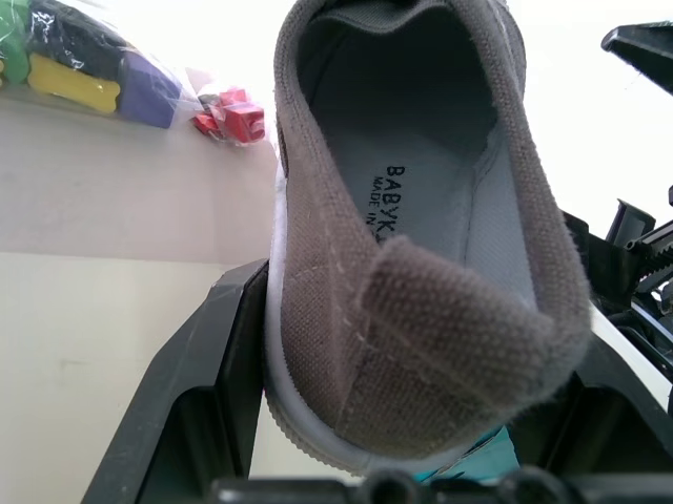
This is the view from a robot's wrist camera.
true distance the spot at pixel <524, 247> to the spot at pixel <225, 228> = 31.4 cm
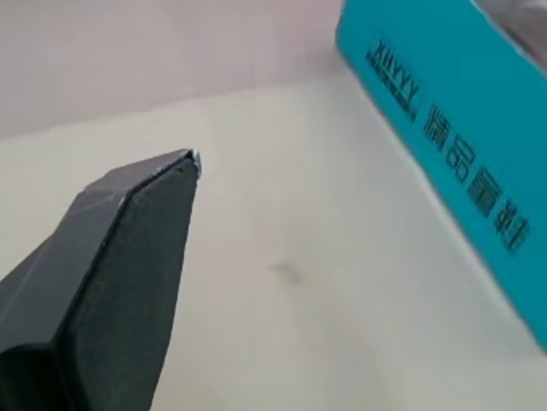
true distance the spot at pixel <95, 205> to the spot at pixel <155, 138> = 22.0 cm
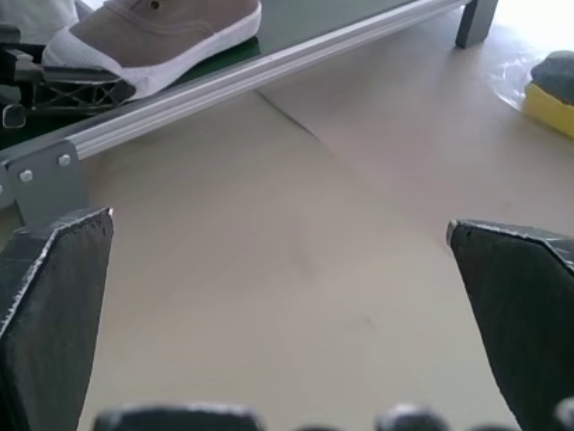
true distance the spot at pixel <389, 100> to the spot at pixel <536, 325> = 43.0 cm
